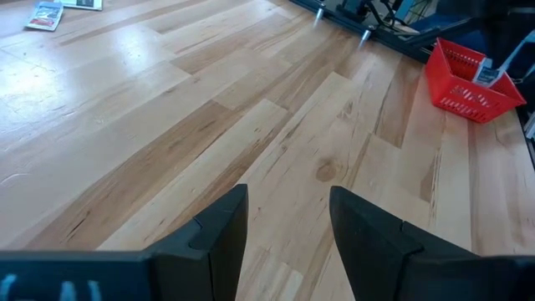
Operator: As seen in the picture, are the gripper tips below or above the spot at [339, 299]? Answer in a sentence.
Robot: In the picture, the gripper tips are above the spot at [339, 299].
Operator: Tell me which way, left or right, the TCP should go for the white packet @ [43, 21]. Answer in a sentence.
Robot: To center on the white packet @ [43, 21], the arm must translate left.
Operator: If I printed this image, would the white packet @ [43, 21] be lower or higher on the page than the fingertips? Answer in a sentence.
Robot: In the image, the white packet @ [43, 21] appears higher than the fingertips.
